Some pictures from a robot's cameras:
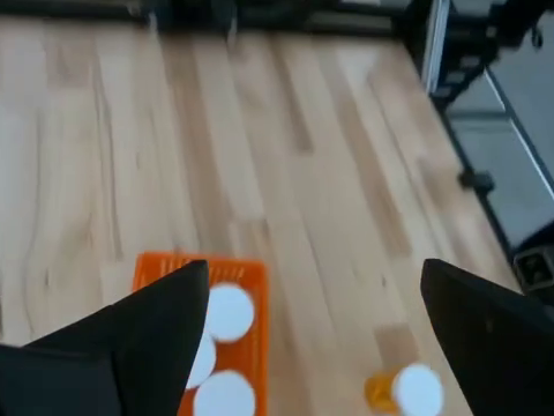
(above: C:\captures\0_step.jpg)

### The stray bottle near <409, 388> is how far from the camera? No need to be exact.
It's roughly 32 centimetres from the lens.

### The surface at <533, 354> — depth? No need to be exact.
It's 6 centimetres away.

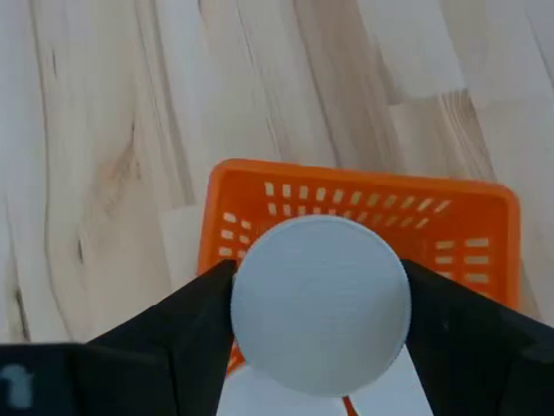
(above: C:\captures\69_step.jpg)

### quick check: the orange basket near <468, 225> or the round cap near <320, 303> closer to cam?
The round cap is closer to the camera.

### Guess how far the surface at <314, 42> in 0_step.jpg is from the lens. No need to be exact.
About 58 centimetres from the camera.

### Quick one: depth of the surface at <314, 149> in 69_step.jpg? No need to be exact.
Depth: 20 centimetres.

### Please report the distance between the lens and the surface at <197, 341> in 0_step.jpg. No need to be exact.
Close to 10 centimetres.

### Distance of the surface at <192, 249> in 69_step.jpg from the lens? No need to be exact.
Around 19 centimetres.

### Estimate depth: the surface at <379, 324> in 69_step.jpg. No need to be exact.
Approximately 9 centimetres.

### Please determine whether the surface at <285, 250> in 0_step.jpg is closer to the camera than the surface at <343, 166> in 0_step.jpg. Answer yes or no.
Yes.

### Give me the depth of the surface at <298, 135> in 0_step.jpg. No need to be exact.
49 centimetres, roughly.

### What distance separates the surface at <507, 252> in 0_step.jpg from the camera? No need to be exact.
50 centimetres.

